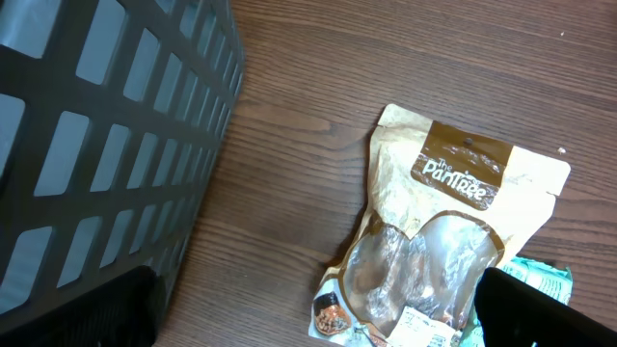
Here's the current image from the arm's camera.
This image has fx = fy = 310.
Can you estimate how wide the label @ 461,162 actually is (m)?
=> 0.069 metres
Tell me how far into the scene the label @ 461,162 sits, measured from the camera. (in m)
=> 0.262 metres
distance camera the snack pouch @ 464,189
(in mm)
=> 259 millimetres
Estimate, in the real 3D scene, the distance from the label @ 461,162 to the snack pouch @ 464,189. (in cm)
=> 2.3 centimetres
